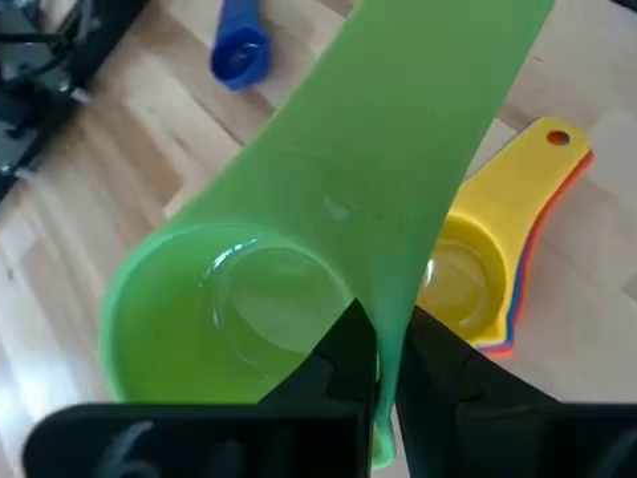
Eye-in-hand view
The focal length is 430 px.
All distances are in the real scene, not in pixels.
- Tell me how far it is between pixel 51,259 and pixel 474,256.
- approx 41.9cm
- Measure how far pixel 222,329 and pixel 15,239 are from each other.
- They're about 46.3cm apart.
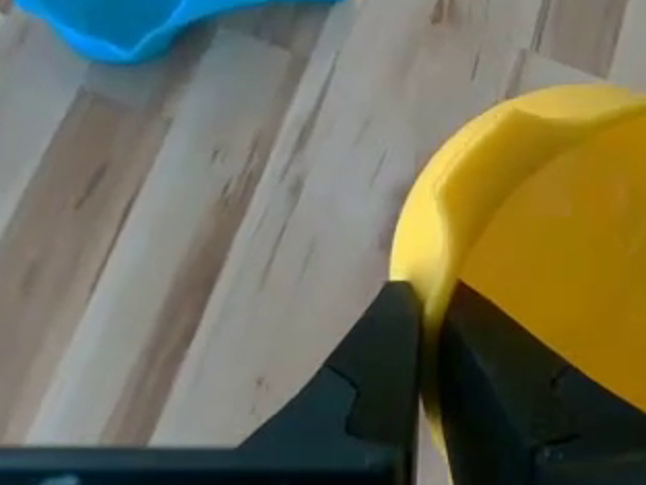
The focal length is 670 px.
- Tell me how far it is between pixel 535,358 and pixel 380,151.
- approx 22.1cm
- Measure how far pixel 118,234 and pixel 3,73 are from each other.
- They're about 9.0cm apart.
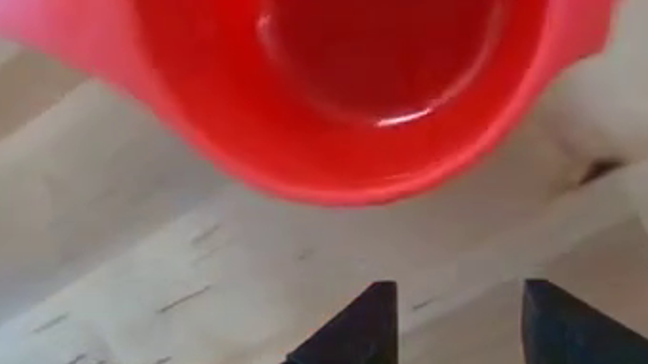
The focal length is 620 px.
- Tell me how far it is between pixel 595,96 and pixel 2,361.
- approx 19.2cm
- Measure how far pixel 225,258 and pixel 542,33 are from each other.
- They're about 10.9cm apart.
